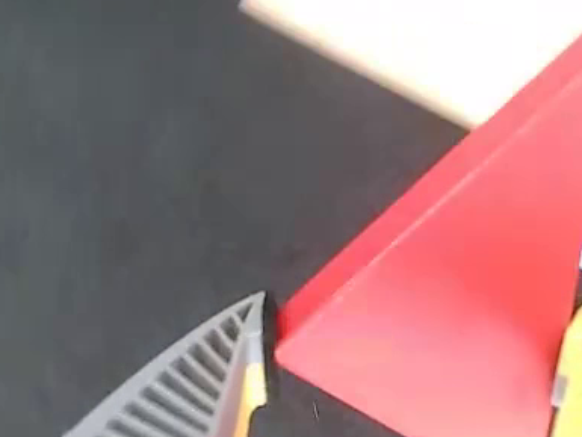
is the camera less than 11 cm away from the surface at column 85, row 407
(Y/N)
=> N
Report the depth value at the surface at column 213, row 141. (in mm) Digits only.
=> 202
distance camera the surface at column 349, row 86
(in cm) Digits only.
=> 18.9
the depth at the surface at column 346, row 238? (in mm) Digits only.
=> 206
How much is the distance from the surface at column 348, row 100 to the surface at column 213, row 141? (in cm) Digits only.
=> 4.1
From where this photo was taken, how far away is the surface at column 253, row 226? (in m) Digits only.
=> 0.210
